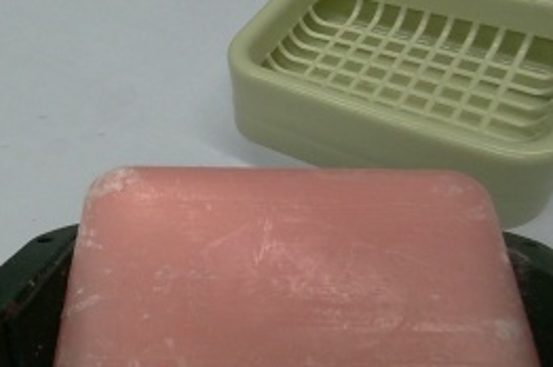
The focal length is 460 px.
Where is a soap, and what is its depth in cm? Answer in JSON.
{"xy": [296, 334], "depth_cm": 6.7}
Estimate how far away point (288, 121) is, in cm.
16.7
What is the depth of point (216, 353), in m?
0.07
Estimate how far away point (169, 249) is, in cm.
7.4
